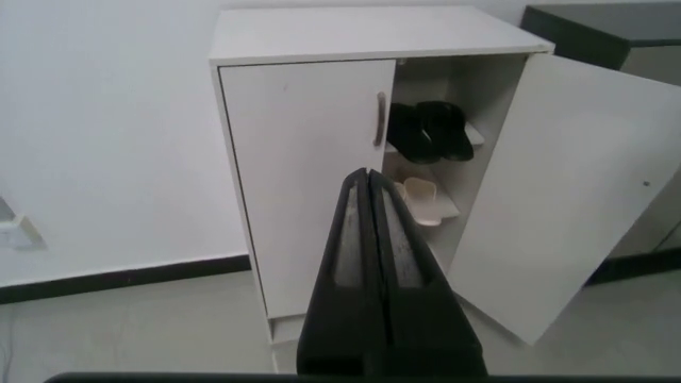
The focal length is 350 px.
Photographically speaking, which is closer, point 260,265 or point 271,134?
point 271,134

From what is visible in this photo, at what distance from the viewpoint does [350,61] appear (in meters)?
0.442

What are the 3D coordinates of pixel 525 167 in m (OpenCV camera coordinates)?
(0.316, -0.049, 0.593)

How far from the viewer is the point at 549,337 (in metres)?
0.937

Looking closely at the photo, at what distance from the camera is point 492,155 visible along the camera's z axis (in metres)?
0.625

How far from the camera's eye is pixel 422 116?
69.4cm

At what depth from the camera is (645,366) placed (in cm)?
89.9

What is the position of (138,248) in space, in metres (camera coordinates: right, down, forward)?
(-0.521, 0.135, 0.909)

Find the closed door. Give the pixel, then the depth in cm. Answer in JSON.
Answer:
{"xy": [309, 182], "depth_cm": 55.1}

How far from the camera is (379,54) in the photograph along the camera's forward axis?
442 millimetres

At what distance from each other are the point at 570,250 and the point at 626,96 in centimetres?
27.1

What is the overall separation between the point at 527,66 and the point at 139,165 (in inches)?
29.97

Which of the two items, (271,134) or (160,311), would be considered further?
(160,311)

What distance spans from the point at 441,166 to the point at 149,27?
0.664 m

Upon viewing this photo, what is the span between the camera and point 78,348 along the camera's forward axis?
85.9 centimetres

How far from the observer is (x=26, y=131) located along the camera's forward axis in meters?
0.666

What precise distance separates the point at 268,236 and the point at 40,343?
73.1 cm

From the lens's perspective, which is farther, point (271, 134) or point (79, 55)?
point (79, 55)
